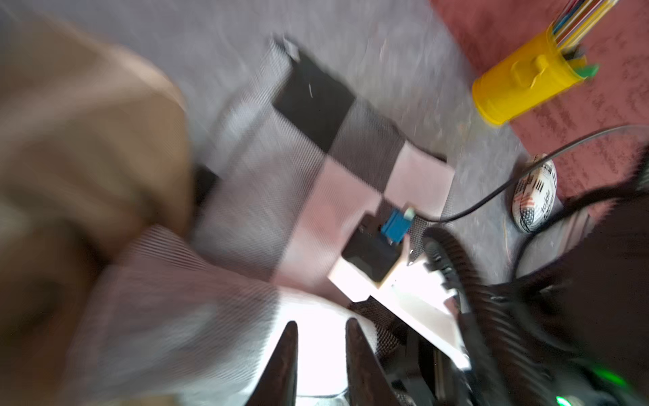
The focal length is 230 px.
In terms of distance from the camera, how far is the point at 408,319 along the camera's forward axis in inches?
5.22

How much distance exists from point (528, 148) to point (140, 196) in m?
0.63

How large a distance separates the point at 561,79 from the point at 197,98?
0.48m

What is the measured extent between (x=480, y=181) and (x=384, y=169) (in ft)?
0.63

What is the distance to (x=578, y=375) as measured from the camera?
107 mm

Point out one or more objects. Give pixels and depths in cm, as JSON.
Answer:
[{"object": "scarf", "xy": [308, 182], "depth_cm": 23.8}]

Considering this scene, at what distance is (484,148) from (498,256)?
17.2 cm

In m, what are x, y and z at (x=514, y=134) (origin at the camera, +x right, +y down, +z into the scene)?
(0.374, -0.120, 0.442)

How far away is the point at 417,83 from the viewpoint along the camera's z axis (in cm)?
35.9

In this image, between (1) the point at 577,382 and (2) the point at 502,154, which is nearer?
(1) the point at 577,382

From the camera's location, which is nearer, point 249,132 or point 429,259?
point 429,259

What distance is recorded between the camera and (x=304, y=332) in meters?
0.15

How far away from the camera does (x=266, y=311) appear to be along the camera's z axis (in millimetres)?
142

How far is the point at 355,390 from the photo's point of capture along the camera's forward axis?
71mm

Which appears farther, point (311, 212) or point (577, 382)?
point (311, 212)

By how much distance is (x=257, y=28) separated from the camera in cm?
26.2

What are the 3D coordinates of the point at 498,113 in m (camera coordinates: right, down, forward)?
(0.310, -0.143, 0.399)

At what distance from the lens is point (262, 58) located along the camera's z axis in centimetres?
25.4
